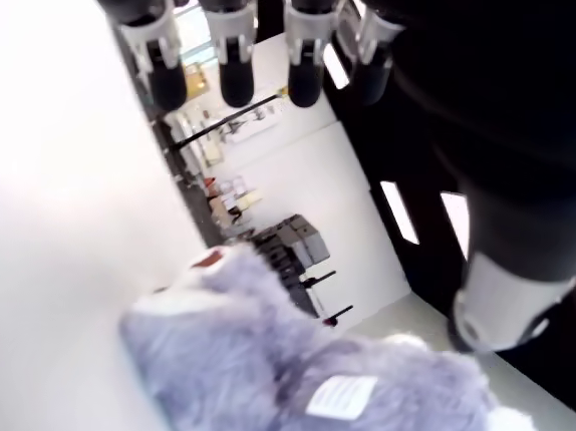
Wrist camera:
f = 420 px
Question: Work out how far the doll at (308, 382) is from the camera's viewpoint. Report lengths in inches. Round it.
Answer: 6

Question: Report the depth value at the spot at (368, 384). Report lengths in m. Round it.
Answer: 0.15

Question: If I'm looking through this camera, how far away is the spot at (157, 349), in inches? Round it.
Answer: 6

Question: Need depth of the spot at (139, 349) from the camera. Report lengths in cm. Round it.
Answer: 16

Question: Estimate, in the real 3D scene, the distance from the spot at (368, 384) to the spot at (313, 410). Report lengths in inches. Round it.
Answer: 1

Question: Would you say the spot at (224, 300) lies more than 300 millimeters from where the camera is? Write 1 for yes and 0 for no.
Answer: 0

